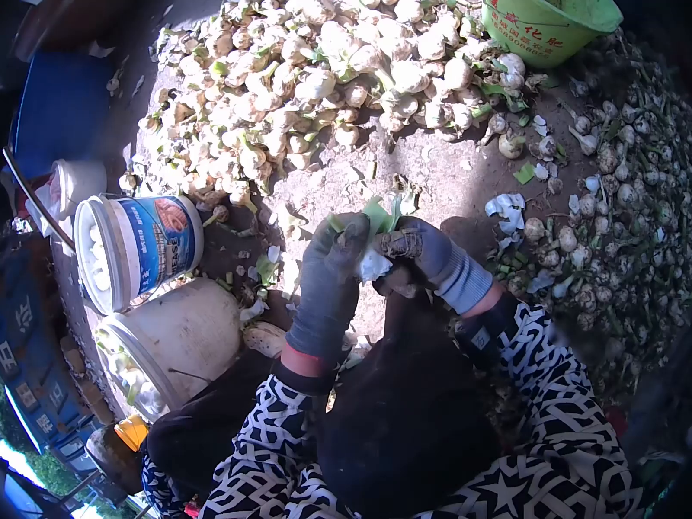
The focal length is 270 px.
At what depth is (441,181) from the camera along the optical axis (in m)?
0.508

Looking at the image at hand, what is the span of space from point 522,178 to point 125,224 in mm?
860

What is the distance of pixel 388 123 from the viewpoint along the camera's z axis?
45.6 centimetres

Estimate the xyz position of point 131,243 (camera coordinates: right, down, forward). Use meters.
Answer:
(-0.448, -0.033, 0.426)

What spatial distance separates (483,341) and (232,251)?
612mm

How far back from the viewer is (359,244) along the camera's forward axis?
26.1 centimetres

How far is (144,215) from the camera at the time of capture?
47.3 centimetres

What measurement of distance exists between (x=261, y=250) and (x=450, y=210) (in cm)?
44.9

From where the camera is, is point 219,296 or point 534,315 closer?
point 534,315

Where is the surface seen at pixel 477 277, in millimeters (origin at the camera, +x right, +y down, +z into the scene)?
(152, 21, 282)

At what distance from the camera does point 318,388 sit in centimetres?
28.6

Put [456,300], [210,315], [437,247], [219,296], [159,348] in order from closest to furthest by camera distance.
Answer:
[437,247] < [456,300] < [159,348] < [210,315] < [219,296]

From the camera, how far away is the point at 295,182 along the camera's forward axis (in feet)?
1.884

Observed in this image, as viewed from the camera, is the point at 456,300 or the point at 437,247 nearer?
the point at 437,247

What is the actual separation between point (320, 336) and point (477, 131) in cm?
48.7

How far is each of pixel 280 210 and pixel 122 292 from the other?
1.348ft

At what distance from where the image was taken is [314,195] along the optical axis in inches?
22.53

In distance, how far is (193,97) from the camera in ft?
1.640

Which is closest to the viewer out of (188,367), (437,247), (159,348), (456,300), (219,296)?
(437,247)

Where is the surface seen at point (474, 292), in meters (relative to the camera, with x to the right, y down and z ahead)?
(0.150, 0.038, 0.284)

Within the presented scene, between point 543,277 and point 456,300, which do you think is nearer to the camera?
point 456,300

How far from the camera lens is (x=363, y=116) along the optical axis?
496 millimetres

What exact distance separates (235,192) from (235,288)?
27.2 cm
